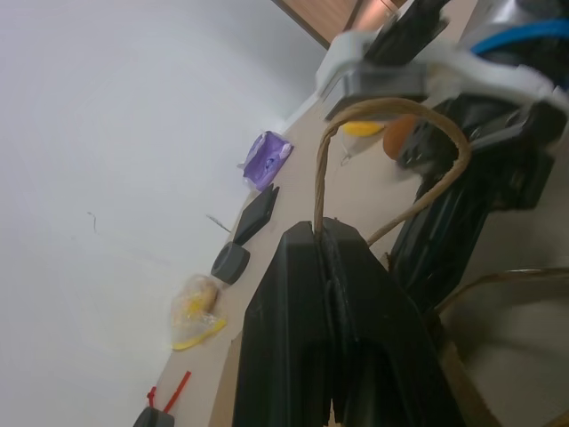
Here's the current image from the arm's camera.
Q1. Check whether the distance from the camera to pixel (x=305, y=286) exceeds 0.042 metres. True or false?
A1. true

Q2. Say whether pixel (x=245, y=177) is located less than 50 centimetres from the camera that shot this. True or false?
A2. false

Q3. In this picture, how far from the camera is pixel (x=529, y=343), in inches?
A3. around 5.9 inches

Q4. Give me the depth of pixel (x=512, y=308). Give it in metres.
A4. around 0.165 metres

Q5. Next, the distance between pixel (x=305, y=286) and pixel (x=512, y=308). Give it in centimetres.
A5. around 14.9 centimetres

